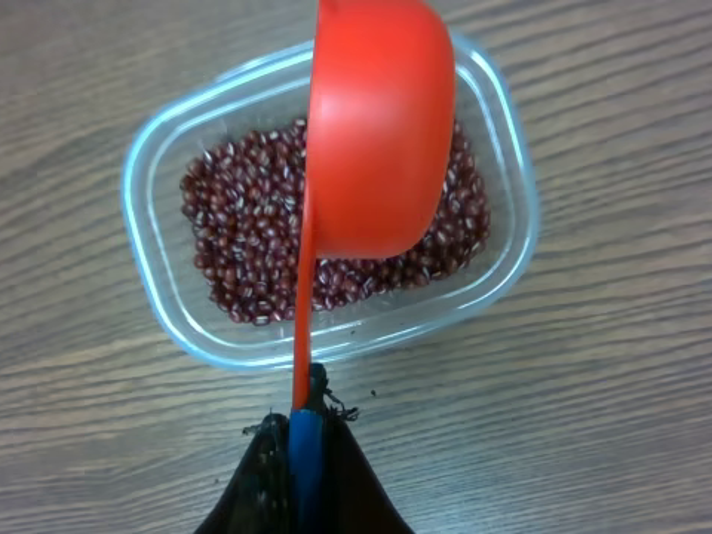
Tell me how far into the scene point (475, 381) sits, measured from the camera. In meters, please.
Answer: Maybe 0.263m.
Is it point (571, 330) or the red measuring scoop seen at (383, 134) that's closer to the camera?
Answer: the red measuring scoop seen at (383, 134)
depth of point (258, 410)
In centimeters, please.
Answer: Point (258, 410) sits about 26.8cm away.
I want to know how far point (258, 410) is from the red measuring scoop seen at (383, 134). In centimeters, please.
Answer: 21.2cm
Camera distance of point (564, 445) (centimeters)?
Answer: 26.4cm.
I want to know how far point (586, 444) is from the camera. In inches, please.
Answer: I'd say 10.4in.
